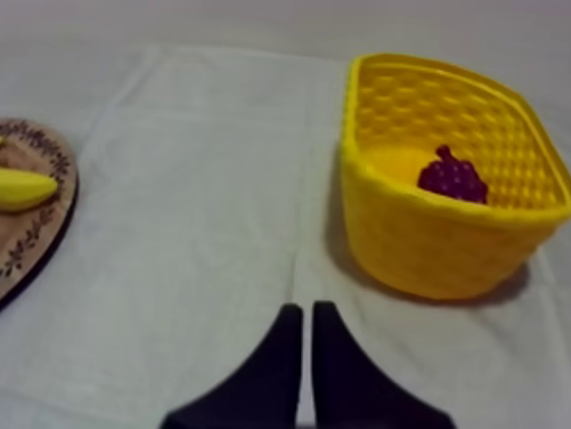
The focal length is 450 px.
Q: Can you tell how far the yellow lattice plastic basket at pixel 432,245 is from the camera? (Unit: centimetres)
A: ~27.3 cm
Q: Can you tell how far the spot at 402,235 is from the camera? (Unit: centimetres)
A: ~27.6 cm
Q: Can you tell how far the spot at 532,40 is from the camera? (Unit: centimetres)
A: ~54.7 cm
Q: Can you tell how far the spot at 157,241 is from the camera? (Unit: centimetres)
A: ~33.5 cm
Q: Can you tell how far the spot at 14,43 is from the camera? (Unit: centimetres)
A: ~60.6 cm
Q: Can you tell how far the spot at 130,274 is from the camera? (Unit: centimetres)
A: ~30.8 cm
